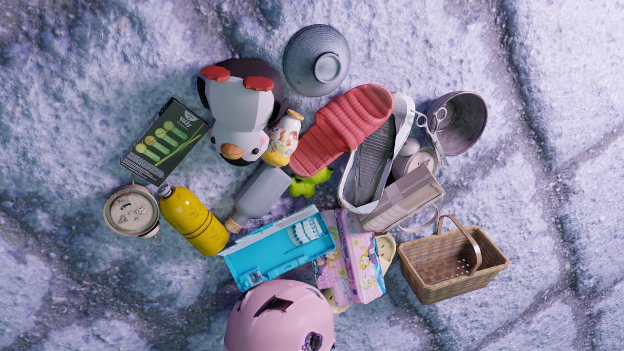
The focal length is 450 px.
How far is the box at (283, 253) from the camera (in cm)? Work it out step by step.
Opposite edges: (230, 270), (326, 225)
Real size ≈ 22.3 cm
Apparent size = √((326 − 230)² + (270 − 225)²) = 106 px
Depth = focal length × real size / apparent size = 450 × 22.3 / 106 = 94.7 cm
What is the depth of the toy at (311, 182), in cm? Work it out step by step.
Opposite edges: (288, 188), (330, 178)
Real size ≈ 9.0 cm
Apparent size = √((330 − 288)² + (188 − 178)²) = 43 px
Depth = focal length × real size / apparent size = 450 × 9.0 / 43 = 94.2 cm
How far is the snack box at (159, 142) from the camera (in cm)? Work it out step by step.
Opposite edges: (191, 111), (136, 175)
Real size ≈ 15.1 cm
Apparent size = √((191 − 136)² + (175 − 111)²) = 84 px
Depth = focal length × real size / apparent size = 450 × 15.1 / 84 = 80.9 cm
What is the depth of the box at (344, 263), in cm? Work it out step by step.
Opposite edges: (337, 209), (356, 302)
Real size ≈ 21.4 cm
Apparent size = √((356 − 337)² + (302 − 209)²) = 95 px
Depth = focal length × real size / apparent size = 450 × 21.4 / 95 = 101.4 cm
